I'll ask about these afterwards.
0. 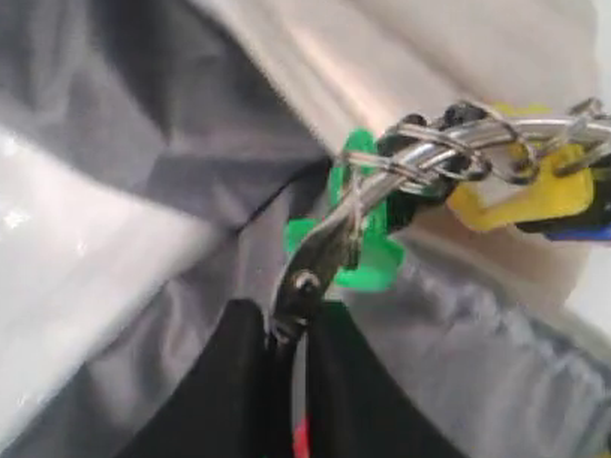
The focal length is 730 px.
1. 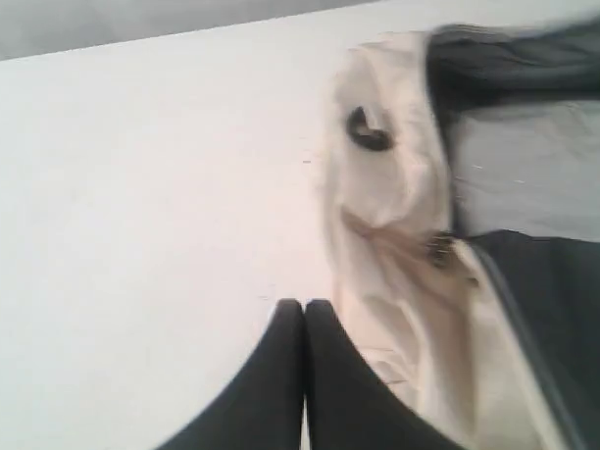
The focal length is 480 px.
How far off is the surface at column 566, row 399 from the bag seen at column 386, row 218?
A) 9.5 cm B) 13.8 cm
B)

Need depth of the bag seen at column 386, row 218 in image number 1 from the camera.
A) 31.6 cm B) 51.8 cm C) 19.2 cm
A)

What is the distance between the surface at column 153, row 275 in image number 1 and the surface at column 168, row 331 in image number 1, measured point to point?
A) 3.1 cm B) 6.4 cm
B)

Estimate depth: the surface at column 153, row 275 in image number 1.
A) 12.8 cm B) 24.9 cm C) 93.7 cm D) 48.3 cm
D)

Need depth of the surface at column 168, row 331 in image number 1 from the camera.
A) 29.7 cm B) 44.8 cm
B)

